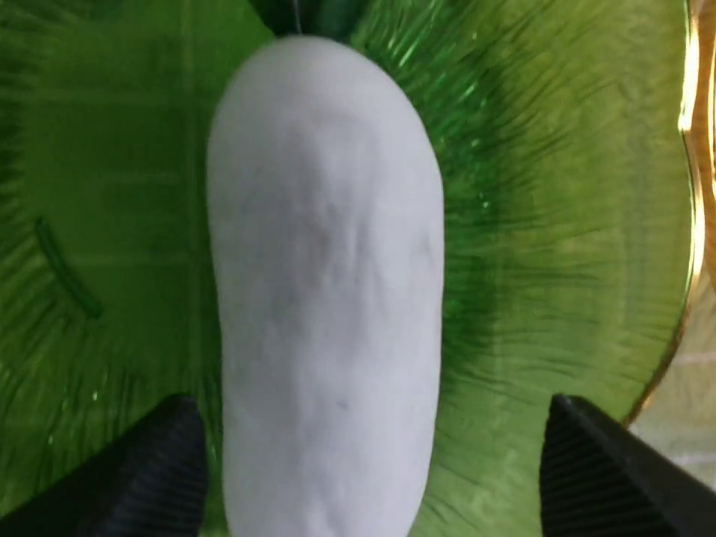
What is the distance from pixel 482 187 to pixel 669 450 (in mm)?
125

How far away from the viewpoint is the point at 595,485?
9.5cm

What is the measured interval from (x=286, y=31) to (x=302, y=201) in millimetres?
66

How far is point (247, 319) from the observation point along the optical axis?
144mm

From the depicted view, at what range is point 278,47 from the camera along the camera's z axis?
15.3 cm

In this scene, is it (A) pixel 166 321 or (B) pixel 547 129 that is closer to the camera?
(A) pixel 166 321

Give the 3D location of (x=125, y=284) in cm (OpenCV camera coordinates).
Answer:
(-6.0, 0.4, 17.5)

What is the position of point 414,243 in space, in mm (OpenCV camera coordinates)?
(13, -6, 151)

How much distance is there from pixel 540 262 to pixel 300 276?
0.097 metres

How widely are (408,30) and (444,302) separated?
8.1 cm

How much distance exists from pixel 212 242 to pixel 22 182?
0.054 metres

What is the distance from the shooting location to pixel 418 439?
0.162m

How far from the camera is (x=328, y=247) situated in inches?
5.52

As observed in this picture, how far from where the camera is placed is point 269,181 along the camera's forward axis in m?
0.139

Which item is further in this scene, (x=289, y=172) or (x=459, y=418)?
(x=459, y=418)

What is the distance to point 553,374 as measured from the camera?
8.07 inches

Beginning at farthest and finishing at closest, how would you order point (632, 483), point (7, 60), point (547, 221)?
point (547, 221) → point (7, 60) → point (632, 483)

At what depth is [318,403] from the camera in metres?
0.144

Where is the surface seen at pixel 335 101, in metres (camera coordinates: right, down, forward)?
(-0.005, -0.036, 0.144)

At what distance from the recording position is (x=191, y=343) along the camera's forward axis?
0.183 m

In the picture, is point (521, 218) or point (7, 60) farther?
point (521, 218)

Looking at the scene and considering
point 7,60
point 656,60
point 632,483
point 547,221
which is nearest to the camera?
point 632,483

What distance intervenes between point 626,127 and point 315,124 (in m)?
0.101
